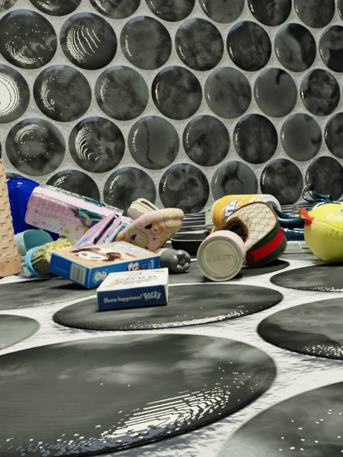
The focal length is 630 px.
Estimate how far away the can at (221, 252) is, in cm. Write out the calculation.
Endpoints: (221, 230), (221, 281)
Physical span ≈ 7.5 cm
Span in pixels = 281 - 230 = 51 px
Depth = focal length · physical span / span in pixels = 630 · 7.5 / 51 = 92.6 cm
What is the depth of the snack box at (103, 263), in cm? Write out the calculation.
Endpoints: (51, 272), (159, 255)
Physical span ≈ 16.9 cm
Span in pixels = √((159 - 51)² + (272 - 255)²) = 109 px
Depth = focal length · physical span / span in pixels = 630 · 16.9 / 109 = 97.7 cm
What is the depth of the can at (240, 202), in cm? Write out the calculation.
Endpoints: (205, 219), (278, 200)
Physical span ≈ 15.4 cm
Span in pixels = √((278 - 205)² + (219 - 200)²) = 75 px
Depth = focal length · physical span / span in pixels = 630 · 15.4 / 75 = 129.4 cm
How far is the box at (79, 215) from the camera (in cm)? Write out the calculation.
Endpoints: (34, 187), (121, 215)
Physical span ≈ 18.6 cm
Span in pixels = √((121 - 34)² + (215 - 187)²) = 91 px
Depth = focal length · physical span / span in pixels = 630 · 18.6 / 91 = 128.8 cm
